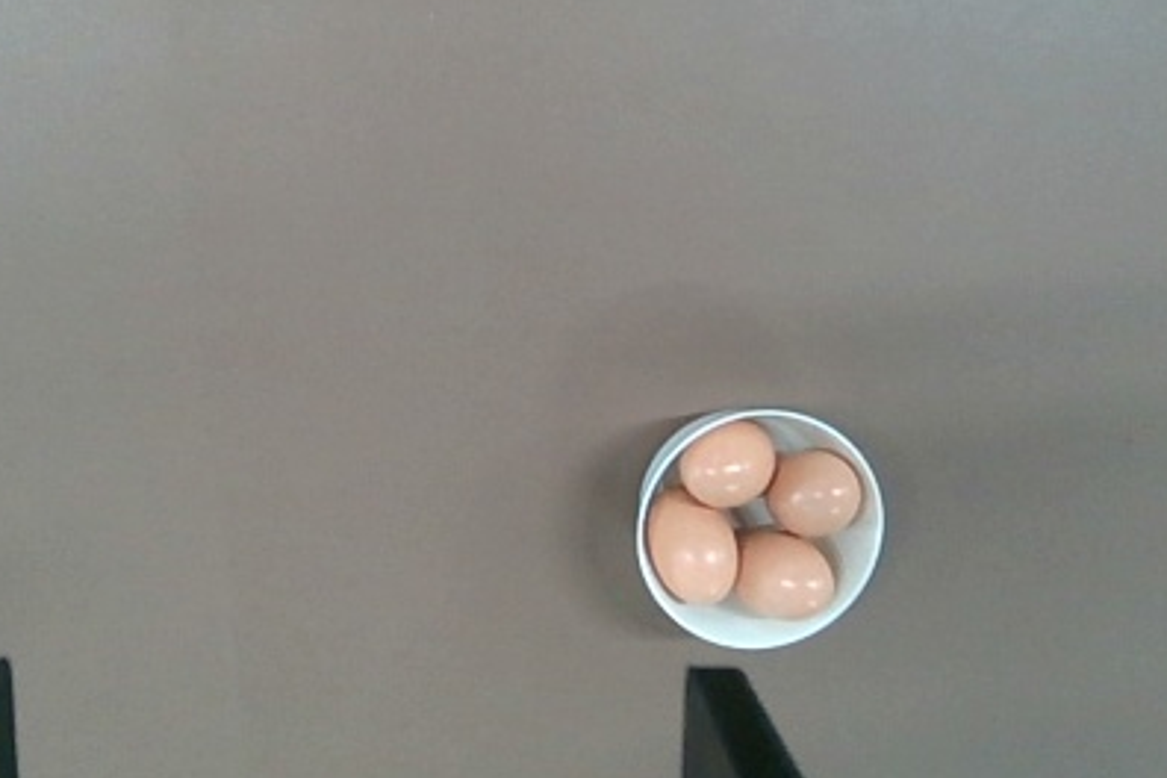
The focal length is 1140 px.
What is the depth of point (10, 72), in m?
0.538
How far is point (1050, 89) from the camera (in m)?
0.559
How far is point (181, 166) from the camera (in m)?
0.548
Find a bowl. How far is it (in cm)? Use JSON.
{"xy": [732, 626], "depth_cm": 54.6}
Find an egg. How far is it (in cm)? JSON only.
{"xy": [694, 537], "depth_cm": 53.2}
